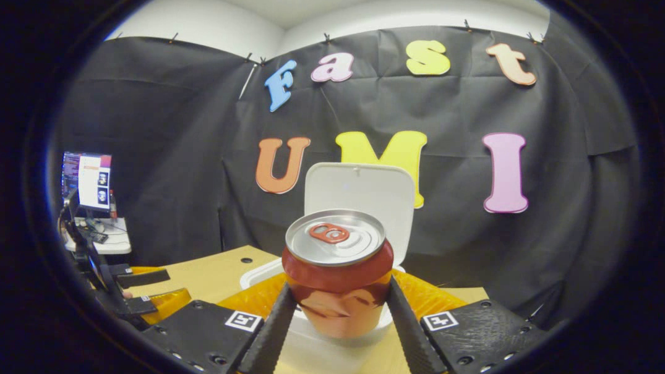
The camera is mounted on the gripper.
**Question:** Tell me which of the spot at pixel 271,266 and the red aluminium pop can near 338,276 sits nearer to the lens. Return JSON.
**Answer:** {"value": "red aluminium pop can near 338,276"}

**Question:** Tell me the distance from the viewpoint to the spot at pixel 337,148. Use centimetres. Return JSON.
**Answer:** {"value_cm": 75.3}

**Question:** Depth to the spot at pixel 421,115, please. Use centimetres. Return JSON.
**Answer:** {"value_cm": 60.8}

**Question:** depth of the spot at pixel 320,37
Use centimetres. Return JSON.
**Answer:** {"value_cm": 97.2}

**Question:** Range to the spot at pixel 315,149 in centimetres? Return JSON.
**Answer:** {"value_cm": 80.0}

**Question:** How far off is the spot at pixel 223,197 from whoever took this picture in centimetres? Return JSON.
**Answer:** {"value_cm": 101.5}

